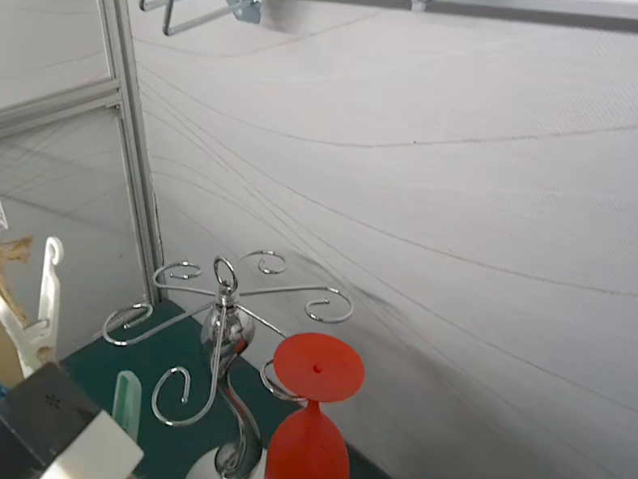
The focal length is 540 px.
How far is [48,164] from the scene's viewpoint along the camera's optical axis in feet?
2.471

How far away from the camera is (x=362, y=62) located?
1.772ft

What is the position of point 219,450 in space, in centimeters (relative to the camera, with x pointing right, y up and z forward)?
(-12.0, -23.1, 63.0)

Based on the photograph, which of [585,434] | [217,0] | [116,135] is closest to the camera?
[585,434]

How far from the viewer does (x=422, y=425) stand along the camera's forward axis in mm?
673

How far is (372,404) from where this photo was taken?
71.8cm

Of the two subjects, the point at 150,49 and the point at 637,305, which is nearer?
the point at 637,305

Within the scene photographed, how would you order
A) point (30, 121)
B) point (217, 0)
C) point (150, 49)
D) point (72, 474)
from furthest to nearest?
point (150, 49) → point (30, 121) → point (217, 0) → point (72, 474)

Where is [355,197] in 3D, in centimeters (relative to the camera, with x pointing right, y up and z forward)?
(3.2, 4.2, 60.8)

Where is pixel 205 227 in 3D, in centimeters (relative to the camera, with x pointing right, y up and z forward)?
(-17.7, 1.8, 81.4)

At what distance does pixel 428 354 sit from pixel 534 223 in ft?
0.621

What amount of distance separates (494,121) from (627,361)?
8.08 inches

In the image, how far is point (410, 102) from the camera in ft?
1.723

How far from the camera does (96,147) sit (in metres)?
0.810

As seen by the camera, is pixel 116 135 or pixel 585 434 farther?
pixel 116 135

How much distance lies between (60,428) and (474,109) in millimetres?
419

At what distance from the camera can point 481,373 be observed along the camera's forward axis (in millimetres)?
594

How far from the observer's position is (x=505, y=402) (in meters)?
0.589

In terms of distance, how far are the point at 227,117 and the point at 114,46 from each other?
0.236 m

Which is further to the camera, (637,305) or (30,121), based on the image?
(30,121)

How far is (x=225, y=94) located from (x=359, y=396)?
0.396 meters

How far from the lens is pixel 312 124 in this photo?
0.609 meters

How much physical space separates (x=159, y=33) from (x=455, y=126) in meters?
0.430
